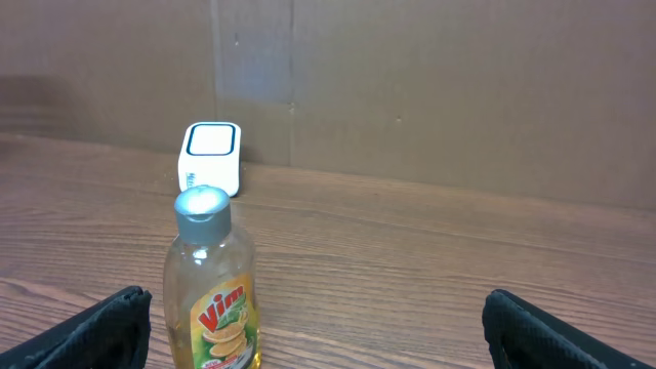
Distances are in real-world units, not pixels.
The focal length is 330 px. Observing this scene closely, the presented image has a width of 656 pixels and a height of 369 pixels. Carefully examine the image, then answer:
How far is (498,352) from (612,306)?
15.40 inches

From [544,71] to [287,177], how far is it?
45.1 centimetres

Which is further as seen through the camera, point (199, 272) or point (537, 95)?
point (537, 95)

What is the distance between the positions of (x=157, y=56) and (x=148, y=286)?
18.04 inches

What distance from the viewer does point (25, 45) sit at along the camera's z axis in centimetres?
66.3

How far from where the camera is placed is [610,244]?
0.470 metres

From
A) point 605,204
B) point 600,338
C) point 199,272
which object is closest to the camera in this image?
point 199,272

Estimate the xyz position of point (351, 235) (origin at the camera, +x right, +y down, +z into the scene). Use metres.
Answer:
(0.035, 0.071, 0.455)

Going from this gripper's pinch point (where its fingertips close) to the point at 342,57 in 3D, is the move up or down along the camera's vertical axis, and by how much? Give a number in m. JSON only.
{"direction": "up", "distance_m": 0.245}

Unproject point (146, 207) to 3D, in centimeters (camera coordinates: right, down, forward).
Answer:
(-26.4, 3.6, 48.7)

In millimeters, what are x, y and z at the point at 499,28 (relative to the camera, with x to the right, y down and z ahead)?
(264, -234, 498)

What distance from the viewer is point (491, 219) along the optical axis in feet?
1.692

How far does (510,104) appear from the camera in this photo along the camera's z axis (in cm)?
53.6

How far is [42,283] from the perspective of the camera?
34.0 cm

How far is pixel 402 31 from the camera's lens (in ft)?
1.721

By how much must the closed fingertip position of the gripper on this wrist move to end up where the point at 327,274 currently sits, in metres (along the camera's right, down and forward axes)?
(0.003, 0.069, 0.286)

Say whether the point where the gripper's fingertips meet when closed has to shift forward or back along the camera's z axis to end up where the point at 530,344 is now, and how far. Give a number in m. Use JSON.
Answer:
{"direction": "back", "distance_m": 0.020}

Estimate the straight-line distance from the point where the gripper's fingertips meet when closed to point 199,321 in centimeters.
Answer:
14.6

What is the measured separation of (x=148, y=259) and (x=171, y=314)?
0.669 ft

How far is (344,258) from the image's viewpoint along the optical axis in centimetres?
40.8

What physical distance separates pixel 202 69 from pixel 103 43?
0.208 meters

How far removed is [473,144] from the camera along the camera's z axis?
57.3 cm

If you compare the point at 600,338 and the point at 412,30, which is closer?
the point at 600,338

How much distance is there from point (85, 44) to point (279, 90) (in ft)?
1.303

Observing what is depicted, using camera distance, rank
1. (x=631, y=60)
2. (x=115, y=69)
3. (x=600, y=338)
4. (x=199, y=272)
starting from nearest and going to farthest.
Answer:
(x=199, y=272)
(x=600, y=338)
(x=631, y=60)
(x=115, y=69)

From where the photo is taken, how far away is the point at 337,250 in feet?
1.385

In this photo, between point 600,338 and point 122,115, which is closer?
point 600,338
